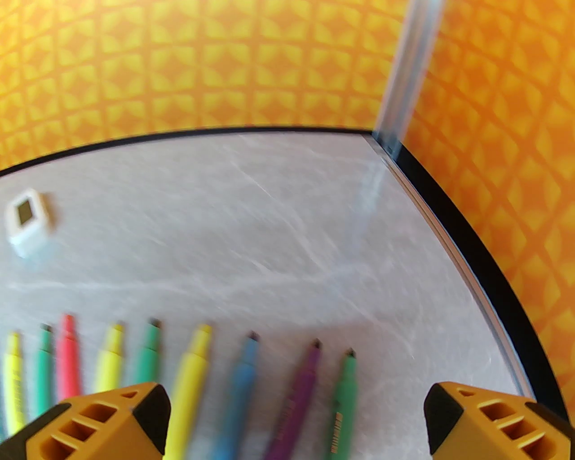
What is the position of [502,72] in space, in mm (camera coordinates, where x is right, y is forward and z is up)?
(251, 236, 206)

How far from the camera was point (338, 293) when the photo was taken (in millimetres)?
241

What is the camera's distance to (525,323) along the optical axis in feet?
0.805

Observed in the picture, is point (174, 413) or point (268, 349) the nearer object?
point (174, 413)

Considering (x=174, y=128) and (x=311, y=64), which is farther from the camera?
(x=174, y=128)

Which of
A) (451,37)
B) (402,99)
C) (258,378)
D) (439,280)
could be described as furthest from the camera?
(402,99)

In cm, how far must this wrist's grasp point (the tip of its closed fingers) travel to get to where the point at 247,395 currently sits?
9.2

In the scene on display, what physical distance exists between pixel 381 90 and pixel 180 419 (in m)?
0.504

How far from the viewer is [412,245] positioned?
28.9 centimetres

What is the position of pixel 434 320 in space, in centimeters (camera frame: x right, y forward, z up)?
(12.4, 23.1, -6.3)

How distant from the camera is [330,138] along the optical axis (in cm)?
42.2

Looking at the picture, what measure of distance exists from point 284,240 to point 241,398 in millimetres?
148

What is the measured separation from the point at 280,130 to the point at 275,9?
0.632 ft

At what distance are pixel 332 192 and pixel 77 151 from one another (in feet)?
1.286

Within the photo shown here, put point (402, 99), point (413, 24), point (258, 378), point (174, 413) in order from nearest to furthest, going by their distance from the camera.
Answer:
point (174, 413)
point (258, 378)
point (413, 24)
point (402, 99)

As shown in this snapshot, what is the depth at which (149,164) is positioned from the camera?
0.331m

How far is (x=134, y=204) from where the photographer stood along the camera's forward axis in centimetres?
28.1

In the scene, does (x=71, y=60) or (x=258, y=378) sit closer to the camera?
(x=258, y=378)

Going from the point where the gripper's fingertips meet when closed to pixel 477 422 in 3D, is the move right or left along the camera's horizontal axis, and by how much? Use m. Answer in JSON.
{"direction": "right", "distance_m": 0.049}

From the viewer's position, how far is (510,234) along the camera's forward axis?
0.915 ft

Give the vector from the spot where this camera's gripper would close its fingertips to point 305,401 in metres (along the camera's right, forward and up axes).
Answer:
(0.007, 0.078, -0.046)

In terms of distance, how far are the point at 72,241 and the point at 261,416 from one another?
239 millimetres

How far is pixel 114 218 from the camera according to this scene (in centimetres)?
26.6

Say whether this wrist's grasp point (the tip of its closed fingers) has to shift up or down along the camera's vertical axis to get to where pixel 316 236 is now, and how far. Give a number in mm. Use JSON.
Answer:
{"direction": "up", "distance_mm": 59}

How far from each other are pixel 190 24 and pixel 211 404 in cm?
42.0

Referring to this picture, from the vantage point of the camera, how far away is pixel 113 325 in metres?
0.193

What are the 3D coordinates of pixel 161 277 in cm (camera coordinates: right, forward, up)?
(-10.4, 22.9, -2.5)
